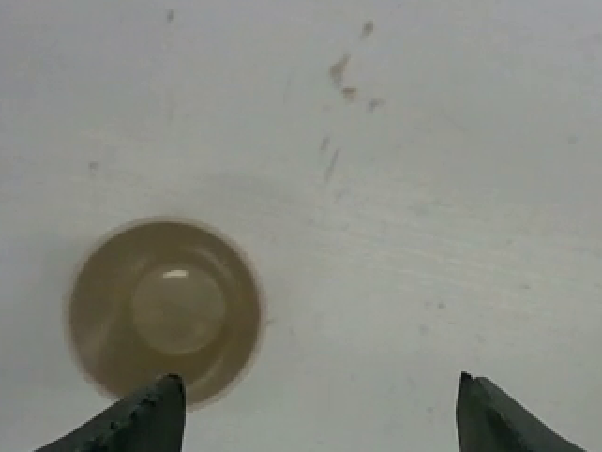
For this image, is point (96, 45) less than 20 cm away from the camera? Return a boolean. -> False
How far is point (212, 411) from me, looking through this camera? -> 38.9 cm.
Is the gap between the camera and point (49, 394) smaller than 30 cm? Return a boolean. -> False
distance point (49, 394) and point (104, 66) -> 17.3 cm.
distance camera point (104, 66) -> 39.8 cm.
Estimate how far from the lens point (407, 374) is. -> 40.1 cm.
